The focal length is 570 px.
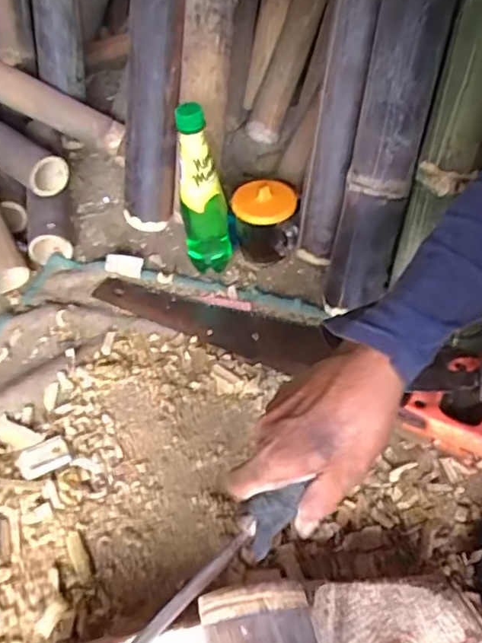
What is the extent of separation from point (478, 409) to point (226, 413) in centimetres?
25.9

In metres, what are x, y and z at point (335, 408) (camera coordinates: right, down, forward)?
(0.061, 0.056, 0.371)

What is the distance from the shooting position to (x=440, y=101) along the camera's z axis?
564mm

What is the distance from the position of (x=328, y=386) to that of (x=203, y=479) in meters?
0.23

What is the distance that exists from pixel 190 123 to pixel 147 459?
0.35 m

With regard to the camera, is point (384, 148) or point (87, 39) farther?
point (87, 39)

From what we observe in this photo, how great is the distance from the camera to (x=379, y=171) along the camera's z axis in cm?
58.8

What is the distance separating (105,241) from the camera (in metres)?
0.79

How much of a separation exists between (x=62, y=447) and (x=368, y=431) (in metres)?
0.34

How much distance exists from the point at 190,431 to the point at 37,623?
21.9 centimetres

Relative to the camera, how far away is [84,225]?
815 millimetres

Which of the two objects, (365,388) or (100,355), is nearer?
(365,388)

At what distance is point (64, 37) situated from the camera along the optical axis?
0.86 meters

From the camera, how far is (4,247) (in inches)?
28.90

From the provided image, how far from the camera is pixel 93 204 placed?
0.84 meters

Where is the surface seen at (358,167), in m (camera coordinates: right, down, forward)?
(0.122, -0.159, 0.597)

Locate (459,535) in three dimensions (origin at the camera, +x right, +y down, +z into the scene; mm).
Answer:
(196, 192, 514)

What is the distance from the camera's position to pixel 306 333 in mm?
665

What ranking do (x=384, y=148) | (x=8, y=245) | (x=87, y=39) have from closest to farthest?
1. (x=384, y=148)
2. (x=8, y=245)
3. (x=87, y=39)

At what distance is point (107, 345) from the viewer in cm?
65.4

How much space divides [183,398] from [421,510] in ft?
0.87

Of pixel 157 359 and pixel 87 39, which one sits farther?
pixel 87 39

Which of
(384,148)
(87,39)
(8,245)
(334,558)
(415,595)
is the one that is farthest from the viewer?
(87,39)
